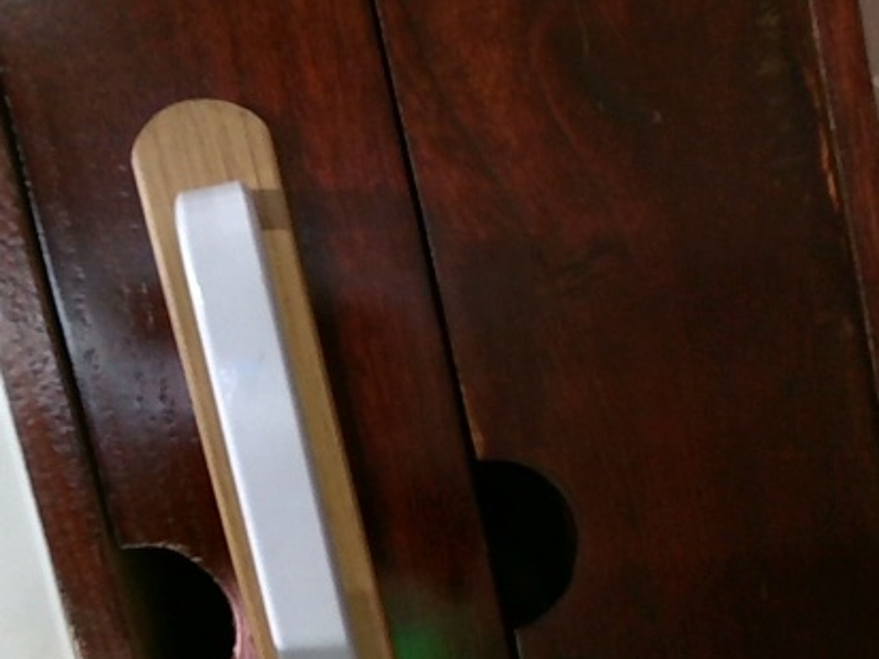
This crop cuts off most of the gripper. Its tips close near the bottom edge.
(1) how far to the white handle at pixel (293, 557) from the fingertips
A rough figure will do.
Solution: 2 cm
